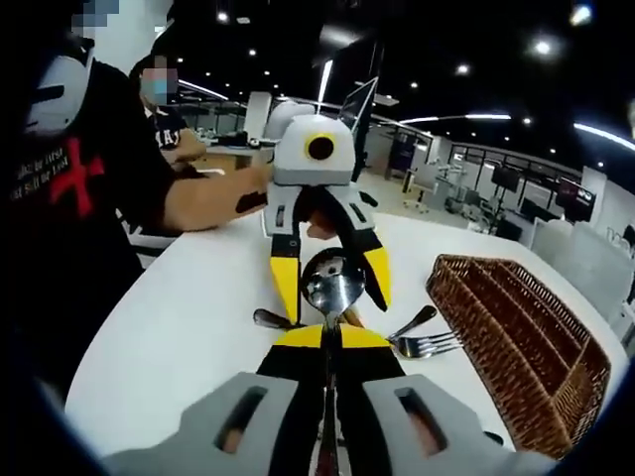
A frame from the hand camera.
Which is farther away in this picture, pixel (254,369) or pixel (171,204)?
=> pixel (171,204)
Looking at this photo, is pixel (422,173) or pixel (290,233) farther from where the picture was taken?
=> pixel (422,173)
Estimate the distance between the camera and pixel (209,293). Roughly is fine.
=> 19 cm
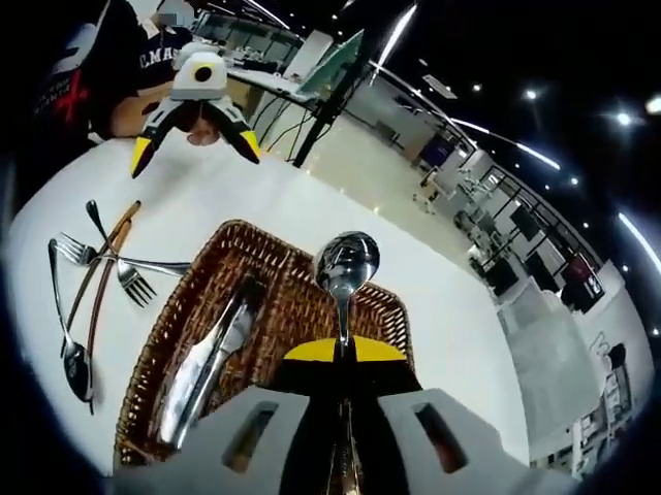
Which is farther away in this picture, pixel (462,373) or pixel (518,243)?
=> pixel (518,243)
Looking at this photo, is pixel (261,249) or pixel (341,93) farther from where the picture was taken?
=> pixel (341,93)
Estimate the distance between the camera and pixel (382,198). Roughly is fine.
=> 285 cm
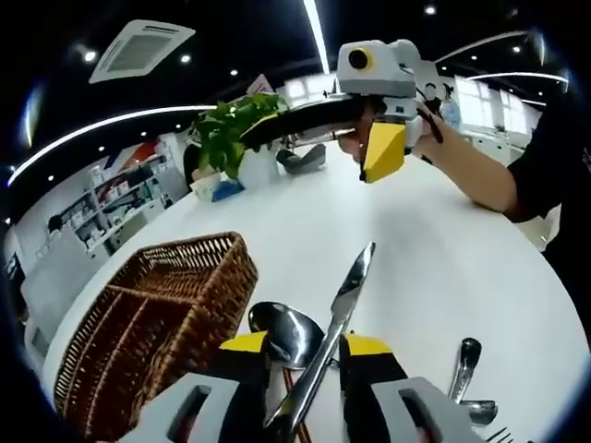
Which is farther away in this picture, pixel (419,307) or pixel (174,117)?
=> pixel (174,117)
Looking at this photo, is pixel (368,287) or pixel (355,378) farther from where the picture was taken?
=> pixel (368,287)
Estimate the distance between the camera and pixel (466,188). Roughly is fine.
=> 21 cm
